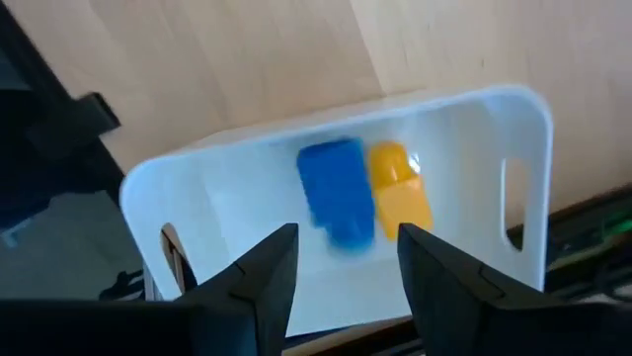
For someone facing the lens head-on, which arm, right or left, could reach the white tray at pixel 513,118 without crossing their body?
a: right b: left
b
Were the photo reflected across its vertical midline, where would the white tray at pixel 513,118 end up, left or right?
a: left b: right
a
